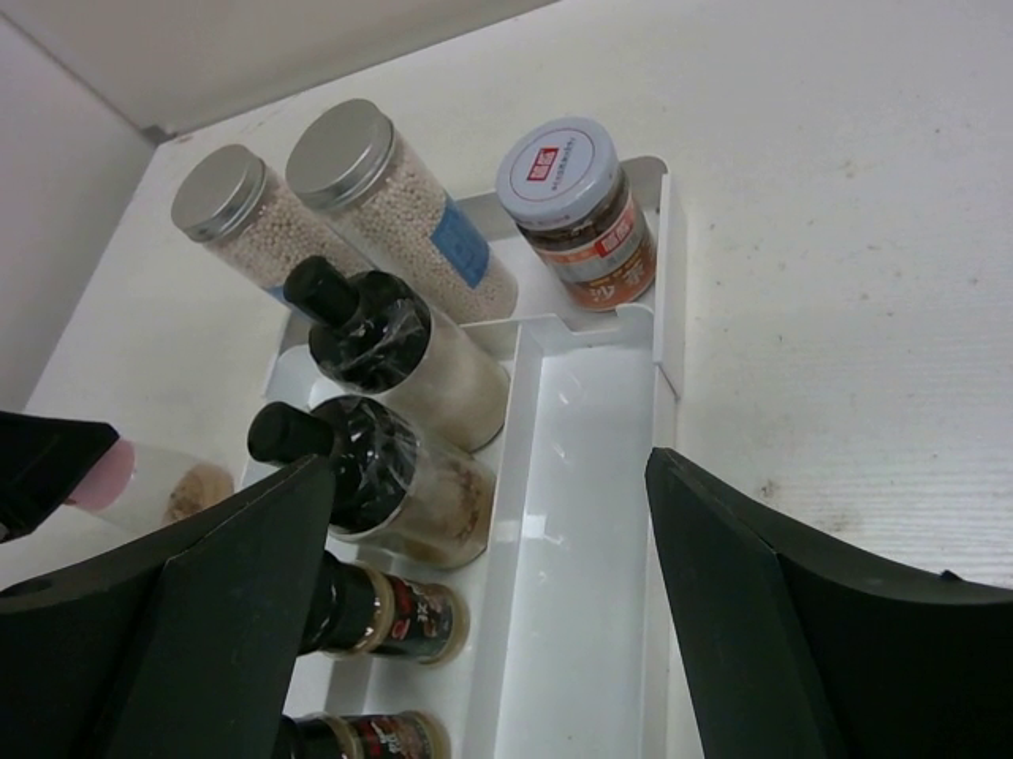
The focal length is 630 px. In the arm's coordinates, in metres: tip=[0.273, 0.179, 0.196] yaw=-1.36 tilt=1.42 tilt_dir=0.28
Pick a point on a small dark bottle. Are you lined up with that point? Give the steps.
Small dark bottle: pixel (374, 612)
Going straight down, the gripper lands at: (671, 600)
Offset right in the image ≈ -0.104 m
Offset up in the image ≈ -0.008 m
Image right, in the arm's axes = (cos(yaw), sin(yaw)) = (cos(-1.36), sin(-1.36)) = (0.209, -0.978)
Image up, in the arm's axes = (-sin(yaw), cos(yaw)) = (0.978, 0.209)
Move = offset right × image right + offset up × image up = -0.104 × (0.209, -0.978) + (-0.008) × (0.978, 0.209) = (-0.030, 0.100) m
Target = tip + move = (0.273, 0.179) + (-0.030, 0.100) = (0.243, 0.279) m
Length of the move = √((-0.030)² + 0.100²) = 0.104 m
Lined up (within 0.02 m)? 0.104 ≥ 0.02, so no
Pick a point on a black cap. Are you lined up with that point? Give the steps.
Black cap: pixel (318, 291)
Going straight down, the gripper lands at: (671, 600)
Offset right in the image ≈ -0.095 m
Offset up in the image ≈ 0.108 m
Image right, in the arm's axes = (cos(yaw), sin(yaw)) = (cos(-1.36), sin(-1.36)) = (0.209, -0.978)
Image up, in the arm's axes = (-sin(yaw), cos(yaw)) = (0.978, 0.209)
Move = offset right × image right + offset up × image up = -0.095 × (0.209, -0.978) + 0.108 × (0.978, 0.209) = (0.086, 0.115) m
Target = tip + move = (0.273, 0.179) + (0.086, 0.115) = (0.359, 0.294) m
Length of the move = √(0.086² + 0.115²) = 0.144 m
Lined up (within 0.02 m)? 0.144 ≥ 0.02, so no
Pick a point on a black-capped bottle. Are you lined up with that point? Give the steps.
Black-capped bottle: pixel (382, 340)
Going straight down, the gripper lands at: (671, 600)
Offset right in the image ≈ -0.085 m
Offset up in the image ≈ 0.099 m
Image right, in the arm's axes = (cos(yaw), sin(yaw)) = (cos(-1.36), sin(-1.36)) = (0.209, -0.978)
Image up, in the arm's axes = (-sin(yaw), cos(yaw)) = (0.978, 0.209)
Move = offset right × image right + offset up × image up = -0.085 × (0.209, -0.978) + 0.099 × (0.978, 0.209) = (0.079, 0.104) m
Target = tip + move = (0.273, 0.179) + (0.079, 0.104) = (0.352, 0.283) m
Length of the move = √(0.079² + 0.104²) = 0.131 m
Lined up (within 0.02 m)? 0.131 ≥ 0.02, so no
